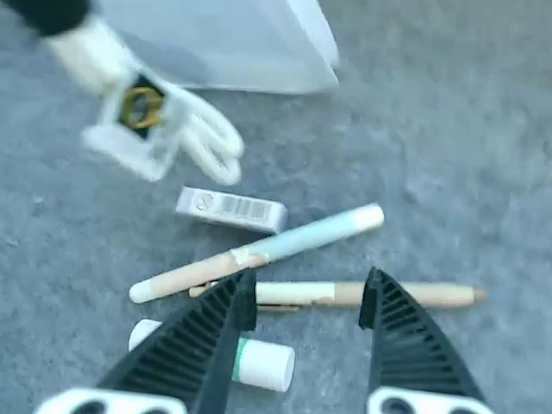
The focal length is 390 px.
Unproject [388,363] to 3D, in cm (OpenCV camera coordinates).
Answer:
(2.3, 3.5, 8.7)

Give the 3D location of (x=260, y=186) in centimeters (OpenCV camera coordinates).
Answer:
(-1.4, -1.2, 22.4)

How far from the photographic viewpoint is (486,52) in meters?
0.223

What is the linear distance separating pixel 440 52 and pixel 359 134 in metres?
0.071

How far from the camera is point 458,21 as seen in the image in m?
0.235

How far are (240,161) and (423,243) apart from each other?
0.373 ft

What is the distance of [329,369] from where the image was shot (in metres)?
0.183

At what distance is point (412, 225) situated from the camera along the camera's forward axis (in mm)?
196

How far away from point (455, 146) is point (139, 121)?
6.16 inches

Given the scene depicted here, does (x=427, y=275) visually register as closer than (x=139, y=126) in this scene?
No

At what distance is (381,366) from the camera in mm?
85

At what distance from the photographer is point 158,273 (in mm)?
221

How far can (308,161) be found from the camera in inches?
8.76

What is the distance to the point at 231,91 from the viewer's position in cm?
25.4

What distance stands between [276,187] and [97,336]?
0.129 metres

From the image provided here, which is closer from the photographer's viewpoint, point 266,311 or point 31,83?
point 266,311

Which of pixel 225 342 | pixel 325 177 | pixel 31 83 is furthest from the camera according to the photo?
pixel 31 83

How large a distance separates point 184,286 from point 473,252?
0.483 feet

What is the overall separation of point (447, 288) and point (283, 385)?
8.5 cm

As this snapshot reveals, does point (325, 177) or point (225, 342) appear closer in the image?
point (225, 342)

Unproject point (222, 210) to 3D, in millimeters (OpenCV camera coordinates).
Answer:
(-33, 2, 206)

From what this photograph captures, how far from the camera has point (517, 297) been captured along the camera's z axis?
174 mm

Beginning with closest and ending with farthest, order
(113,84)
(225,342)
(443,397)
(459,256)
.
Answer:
(443,397)
(225,342)
(113,84)
(459,256)
